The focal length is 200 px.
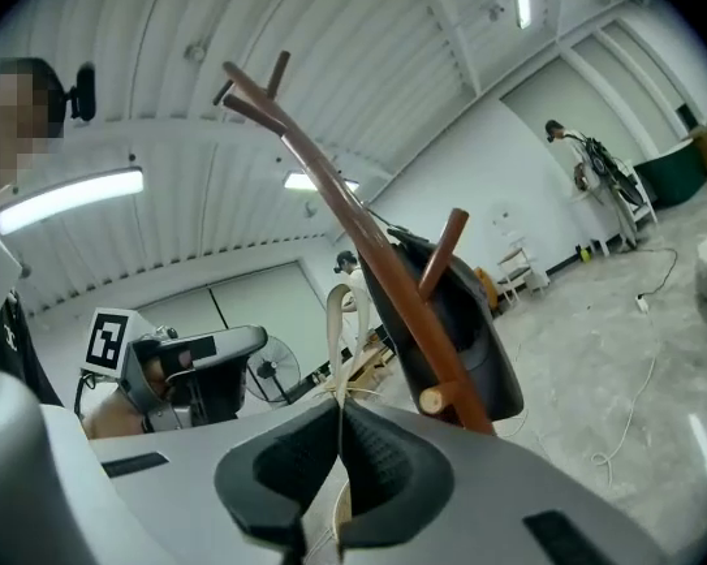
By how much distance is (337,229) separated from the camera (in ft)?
17.498

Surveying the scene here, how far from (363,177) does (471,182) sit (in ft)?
6.994

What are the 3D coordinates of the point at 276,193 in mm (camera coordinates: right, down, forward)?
(-1227, -1478, 2982)

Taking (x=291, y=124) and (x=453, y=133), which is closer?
(x=291, y=124)

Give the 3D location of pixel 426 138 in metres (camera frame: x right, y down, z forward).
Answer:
(1.450, -2.836, 3.399)

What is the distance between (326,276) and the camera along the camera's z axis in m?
4.915

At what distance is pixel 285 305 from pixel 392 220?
3154 mm

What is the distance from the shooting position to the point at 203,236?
271.1 centimetres

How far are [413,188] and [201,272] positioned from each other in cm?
459.5

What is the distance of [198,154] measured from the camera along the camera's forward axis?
1611 millimetres

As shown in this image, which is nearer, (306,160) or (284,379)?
(306,160)

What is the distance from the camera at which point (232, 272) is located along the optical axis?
3.437 m

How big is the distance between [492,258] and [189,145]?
489.2 cm

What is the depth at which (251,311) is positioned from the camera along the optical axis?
3653 millimetres

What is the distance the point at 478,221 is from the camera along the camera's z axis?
137.08 inches

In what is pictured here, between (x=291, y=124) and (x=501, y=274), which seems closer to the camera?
(x=291, y=124)

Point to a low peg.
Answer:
(438,399)

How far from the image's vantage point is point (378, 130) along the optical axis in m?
2.862
